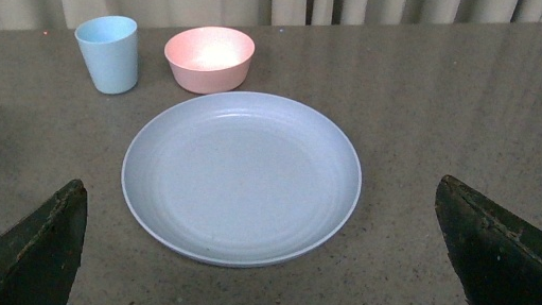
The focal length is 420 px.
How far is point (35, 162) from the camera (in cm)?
45.2
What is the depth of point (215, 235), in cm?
36.3
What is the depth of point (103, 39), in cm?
56.4
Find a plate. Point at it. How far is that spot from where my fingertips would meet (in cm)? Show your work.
Where the fingertips would meet: pixel (258, 189), depth ≈ 10.0 cm
Plate: pixel (241, 176), depth ≈ 41.9 cm
Ahead = object depth − fingertip depth = 41.9 − 10.0 = 31.9 cm
Right of the fingertips ≈ 0.8 cm
Down from the fingertips ≈ 5.9 cm
Distance = √(ahead² + right² + down²) = √(31.9² + 0.8² + 5.9²) = 32.5 cm
